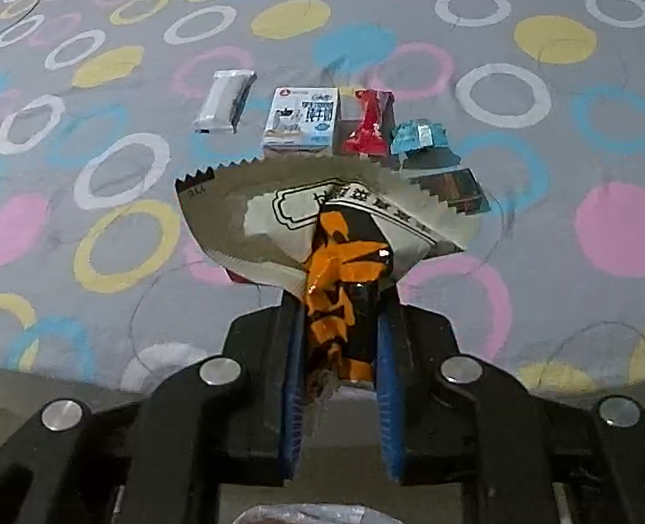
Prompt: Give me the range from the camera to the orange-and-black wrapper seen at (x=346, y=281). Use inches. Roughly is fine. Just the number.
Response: 4

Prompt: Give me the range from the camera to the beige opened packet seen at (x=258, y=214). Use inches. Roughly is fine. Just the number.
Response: 5

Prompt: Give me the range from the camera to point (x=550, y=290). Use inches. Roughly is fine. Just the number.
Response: 14

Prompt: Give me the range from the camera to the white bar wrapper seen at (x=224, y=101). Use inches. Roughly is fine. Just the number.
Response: 21

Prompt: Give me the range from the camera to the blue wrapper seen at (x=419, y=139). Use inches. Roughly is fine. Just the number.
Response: 17

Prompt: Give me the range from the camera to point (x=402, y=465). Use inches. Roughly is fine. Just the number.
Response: 3

